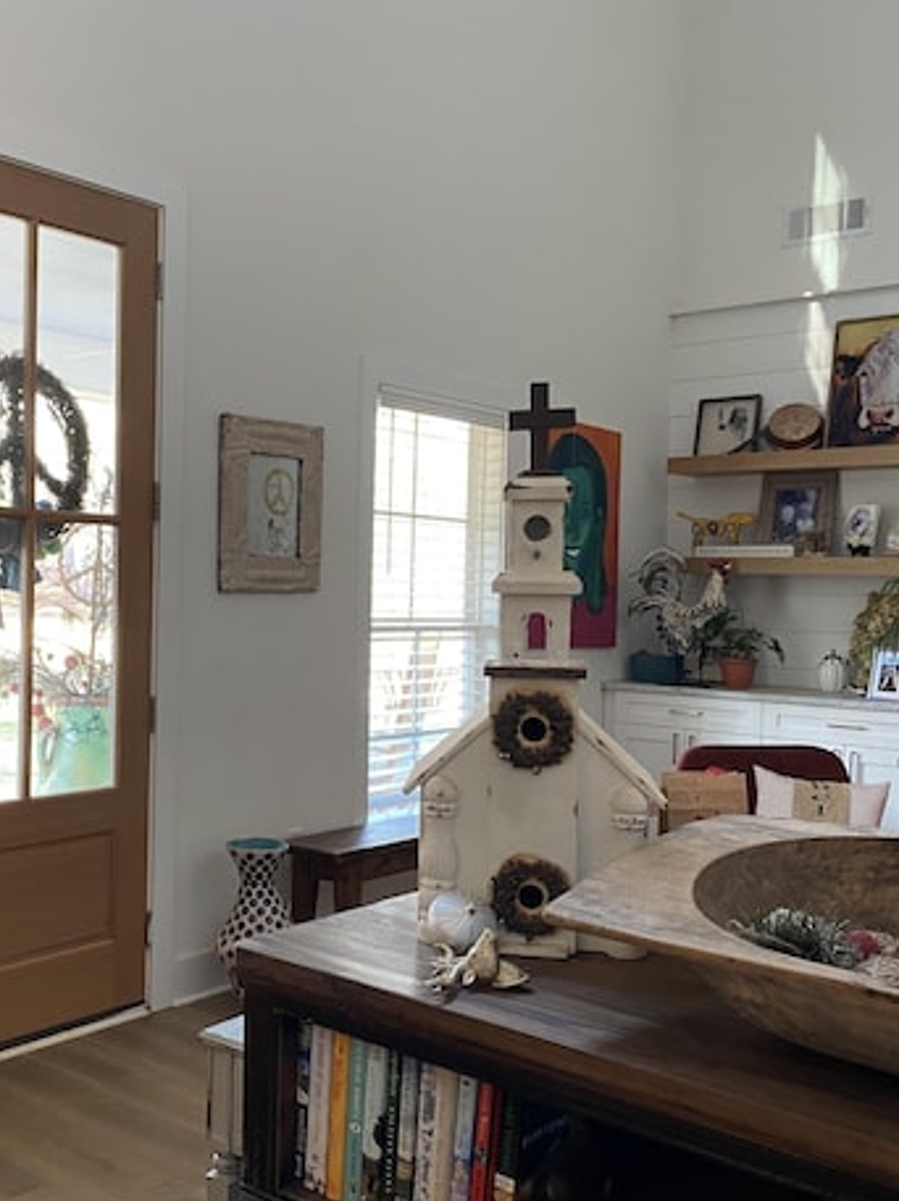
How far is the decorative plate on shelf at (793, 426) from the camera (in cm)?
596.9
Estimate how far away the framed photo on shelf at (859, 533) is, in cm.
577.0
